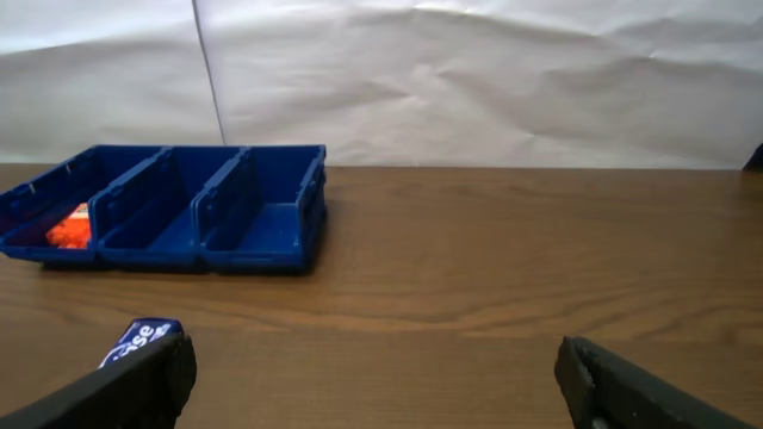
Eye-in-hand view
To set a sponge in the opposite half of the image from the blue candy packet at pixel (149, 328), should the robot put it in the left or right half? -> right
To bring the blue candy packet at pixel (149, 328) within the gripper's grasp, should the gripper travel toward the camera image's right side? -> no
